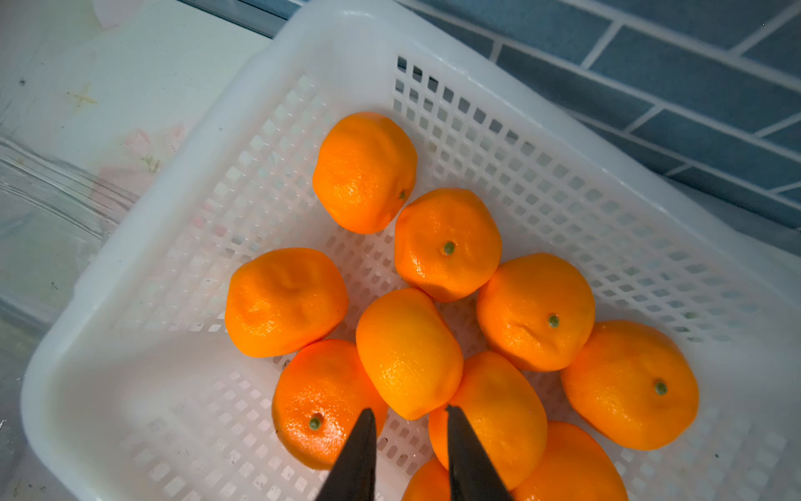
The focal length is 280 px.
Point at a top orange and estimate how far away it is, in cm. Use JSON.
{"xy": [365, 173], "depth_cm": 17.2}
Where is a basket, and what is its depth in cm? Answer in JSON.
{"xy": [146, 399], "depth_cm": 16.1}
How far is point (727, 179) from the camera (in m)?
0.233
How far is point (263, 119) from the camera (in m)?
0.152
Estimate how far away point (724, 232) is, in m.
0.140
